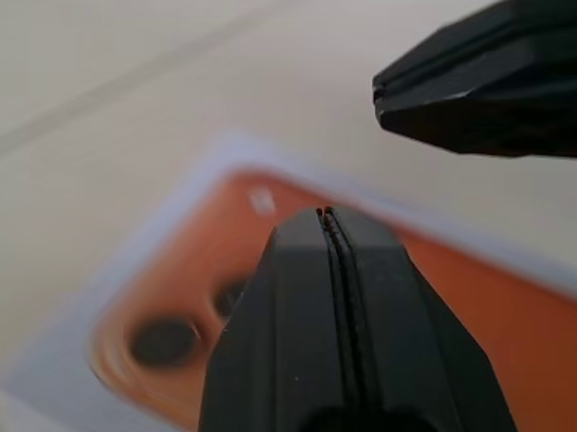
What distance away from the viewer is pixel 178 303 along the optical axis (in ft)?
0.429

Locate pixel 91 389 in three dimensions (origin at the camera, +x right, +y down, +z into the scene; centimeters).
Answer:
(-3.9, 3.4, 11.7)

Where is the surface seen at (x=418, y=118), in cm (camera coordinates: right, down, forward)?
(2.8, -2.2, 12.9)

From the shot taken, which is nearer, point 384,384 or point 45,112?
point 384,384

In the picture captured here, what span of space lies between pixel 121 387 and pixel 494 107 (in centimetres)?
9.3

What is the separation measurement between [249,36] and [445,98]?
8.30 inches

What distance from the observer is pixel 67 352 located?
0.398 ft

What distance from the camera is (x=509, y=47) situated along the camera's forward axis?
0.116 m

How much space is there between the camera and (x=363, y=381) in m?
0.062

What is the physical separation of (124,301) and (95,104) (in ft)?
0.444

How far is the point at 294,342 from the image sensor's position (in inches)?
2.54

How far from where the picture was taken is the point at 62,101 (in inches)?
9.31

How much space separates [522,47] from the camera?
0.114 meters

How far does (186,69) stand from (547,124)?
0.189m

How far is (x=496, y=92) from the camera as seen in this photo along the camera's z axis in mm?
116

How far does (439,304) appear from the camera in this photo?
7.2cm

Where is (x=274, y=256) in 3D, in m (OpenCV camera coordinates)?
(-0.002, 0.005, 0.077)

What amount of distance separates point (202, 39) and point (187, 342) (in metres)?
0.214

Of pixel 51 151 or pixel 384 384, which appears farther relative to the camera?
pixel 51 151

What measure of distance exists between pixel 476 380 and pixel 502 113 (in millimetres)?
72
